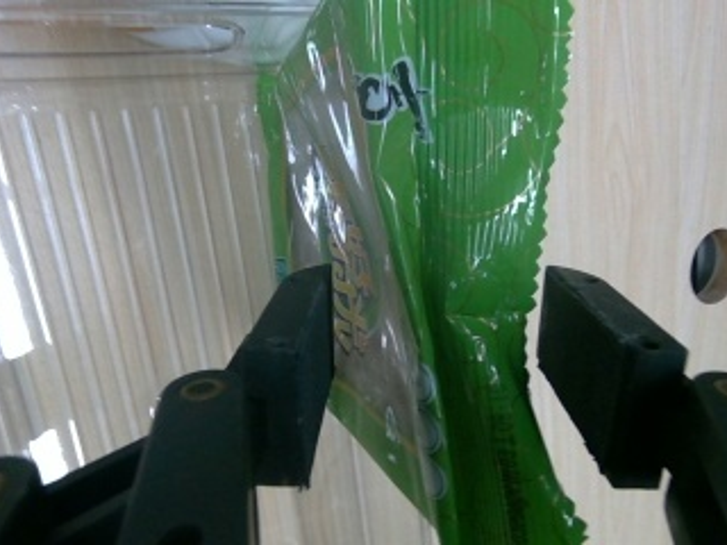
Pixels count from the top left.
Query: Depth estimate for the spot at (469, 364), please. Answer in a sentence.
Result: The z-distance from the camera to the spot at (469, 364) is 7.9 centimeters.
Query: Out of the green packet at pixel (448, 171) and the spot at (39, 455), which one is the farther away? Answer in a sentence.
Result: Between the green packet at pixel (448, 171) and the spot at (39, 455), the more distant from the lens is the spot at (39, 455).
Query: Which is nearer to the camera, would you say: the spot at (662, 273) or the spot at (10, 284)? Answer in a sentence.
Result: Comparing the spot at (662, 273) with the spot at (10, 284), the nearer to the camera is the spot at (10, 284).
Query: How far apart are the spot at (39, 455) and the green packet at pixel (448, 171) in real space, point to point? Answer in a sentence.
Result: In the real scene, the spot at (39, 455) and the green packet at pixel (448, 171) are separated by 20.2 centimeters, point to point.
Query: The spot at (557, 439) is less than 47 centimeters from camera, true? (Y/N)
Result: Y.
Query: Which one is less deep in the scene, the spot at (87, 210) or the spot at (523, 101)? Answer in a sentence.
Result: Of the spot at (87, 210) and the spot at (523, 101), the lower depth value goes to the spot at (523, 101).
